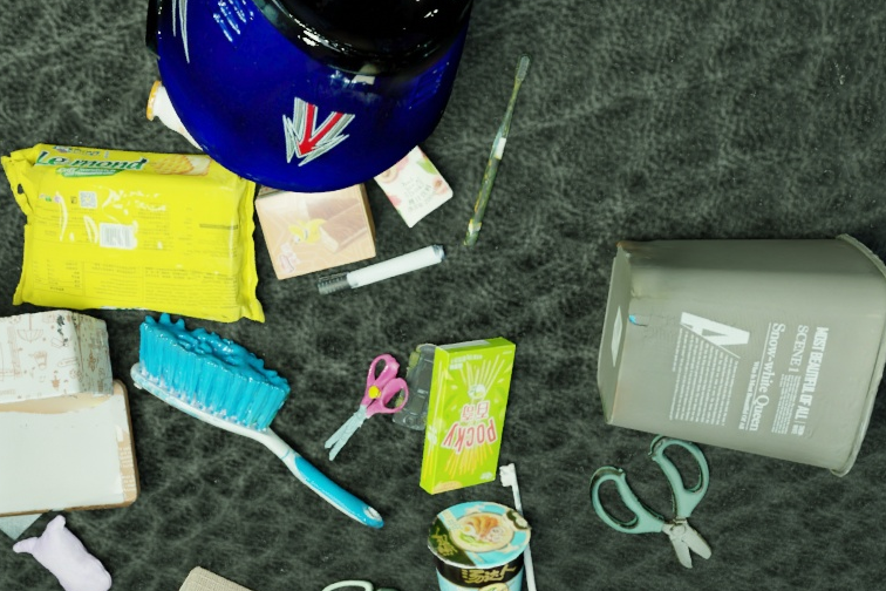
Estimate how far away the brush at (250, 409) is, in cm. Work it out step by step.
Edge pixels: (131, 369), (384, 523)
Actual span across the view: about 30.5 cm
Span in the image = sqrt((384 - 131)^2 + (523 - 369)^2) = 296 px
Focal length: about 1080 px
Distance from the camera = focal length * actual span / span in the image = 1080 * 30.5 / 296 = 111.3 cm
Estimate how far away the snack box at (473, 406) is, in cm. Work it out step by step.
Edge pixels: (475, 340), (457, 489)
Actual span across the view: about 15.4 cm
Span in the image = sqrt((475 - 457)^2 + (489 - 340)^2) = 150 px
Distance from the camera = focal length * actual span / span in the image = 1080 * 15.4 / 150 = 110.9 cm
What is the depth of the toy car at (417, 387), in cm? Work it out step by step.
Edge pixels: (421, 344), (409, 429)
Actual span across the view: about 8.8 cm
Span in the image = sqrt((421 - 409)^2 + (429 - 344)^2) = 86 px
Distance from the camera = focal length * actual span / span in the image = 1080 * 8.8 / 86 = 110.5 cm
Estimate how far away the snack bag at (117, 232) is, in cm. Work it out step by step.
Edge pixels: (6, 178), (255, 194)
Actual span across the view: about 23.8 cm
Span in the image = sqrt((255 - 6)^2 + (194 - 178)^2) = 250 px
Distance from the camera = focal length * actual span / span in the image = 1080 * 23.8 / 250 = 102.8 cm
